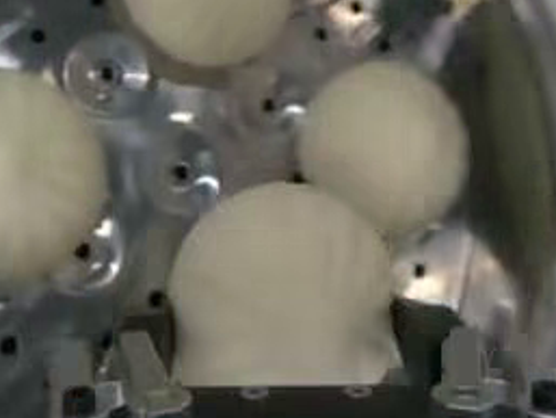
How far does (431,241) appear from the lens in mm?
319

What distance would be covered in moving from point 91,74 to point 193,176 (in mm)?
61

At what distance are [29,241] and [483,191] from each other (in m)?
0.190

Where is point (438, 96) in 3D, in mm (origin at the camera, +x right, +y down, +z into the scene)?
(68, -48, 304)

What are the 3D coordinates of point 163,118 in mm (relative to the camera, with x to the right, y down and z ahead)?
(-50, -40, 307)

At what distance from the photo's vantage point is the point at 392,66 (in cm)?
31.3

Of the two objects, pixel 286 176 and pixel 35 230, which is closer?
pixel 35 230

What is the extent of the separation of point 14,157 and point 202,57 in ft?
0.301

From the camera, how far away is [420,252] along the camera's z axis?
31.8 cm

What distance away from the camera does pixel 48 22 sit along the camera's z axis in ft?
0.967

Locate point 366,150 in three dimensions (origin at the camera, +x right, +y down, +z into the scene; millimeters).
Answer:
(36, -24, 291)

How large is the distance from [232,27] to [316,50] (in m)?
0.059

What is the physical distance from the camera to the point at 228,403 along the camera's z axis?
16.3 centimetres

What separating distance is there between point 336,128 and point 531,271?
9.6 centimetres

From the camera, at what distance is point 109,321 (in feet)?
0.958

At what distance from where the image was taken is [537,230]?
11.41 inches

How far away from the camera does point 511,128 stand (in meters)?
0.306

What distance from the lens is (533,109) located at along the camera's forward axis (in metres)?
0.299

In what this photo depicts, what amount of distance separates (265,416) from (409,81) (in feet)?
0.611

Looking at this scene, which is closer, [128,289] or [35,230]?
[35,230]
